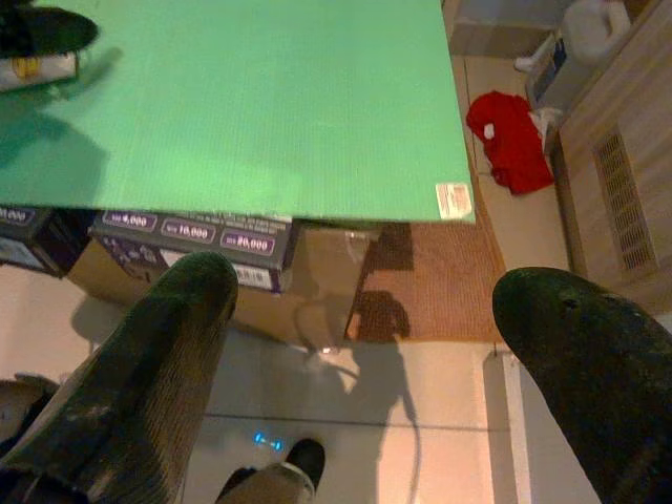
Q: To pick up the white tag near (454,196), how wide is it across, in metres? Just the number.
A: 0.023
